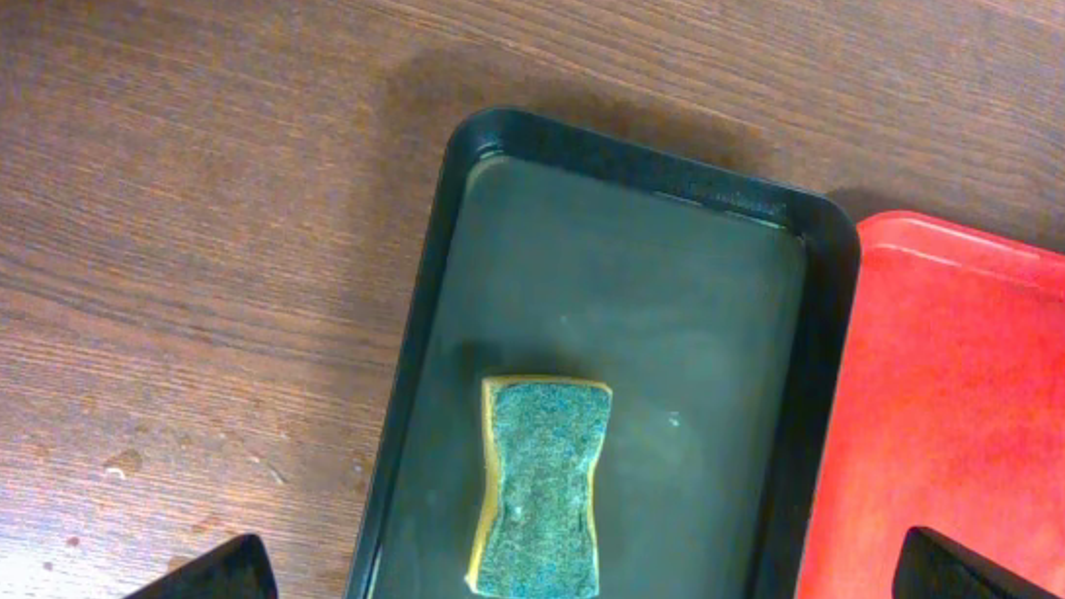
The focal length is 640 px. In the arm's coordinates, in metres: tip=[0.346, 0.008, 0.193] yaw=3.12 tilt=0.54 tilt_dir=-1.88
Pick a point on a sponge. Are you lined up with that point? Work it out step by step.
Sponge: at (545, 412)
Where the gripper would land: (514, 447)
Offset right in the picture ≈ 0.013 m
Offset up in the picture ≈ 0.015 m
Picture right, in the arm's axes = (cos(yaw), sin(yaw)) = (cos(3.12), sin(3.12)) = (-1.000, 0.022)
Picture up, in the arm's axes = (-sin(yaw), cos(yaw)) = (-0.022, -1.000)
Move = offset right × picture right + offset up × picture up = 0.013 × (-1.000, 0.022) + 0.015 × (-0.022, -1.000) = (-0.013, -0.015) m
New position = tip + move = (0.346, 0.008) + (-0.013, -0.015) = (0.333, -0.007) m
Distance to move = √((-0.013)² + (-0.015)²) = 0.01985 m
Lined up (within 0.02 m)? 0.01985 < 0.02, so yes
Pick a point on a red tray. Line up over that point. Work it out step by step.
Red tray: at (1019, 348)
Where the gripper would land: (514, 447)
Offset right in the picture ≈ 0.277 m
Offset up in the picture ≈ 0.049 m
Picture right, in the arm's axes = (cos(yaw), sin(yaw)) = (cos(3.12), sin(3.12)) = (-1.000, 0.022)
Picture up, in the arm's axes = (-sin(yaw), cos(yaw)) = (-0.022, -1.000)
Move = offset right × picture right + offset up × picture up = 0.277 × (-1.000, 0.022) + 0.049 × (-0.022, -1.000) = (-0.278, -0.043) m
New position = tip + move = (0.346, 0.008) + (-0.278, -0.043) = (0.068, -0.035) m
Distance to move = √((-0.278)² + (-0.043)²) = 0.281 m
Lined up before moving (within 0.02 m)? 0.281 ≥ 0.02, so no
